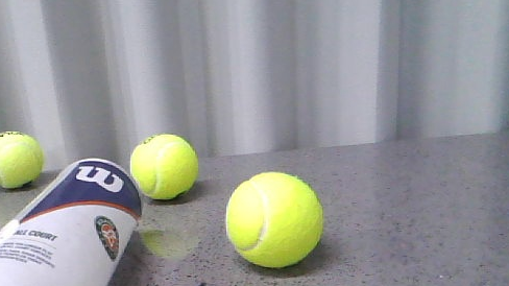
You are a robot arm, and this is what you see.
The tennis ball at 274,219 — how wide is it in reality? 2.6 inches
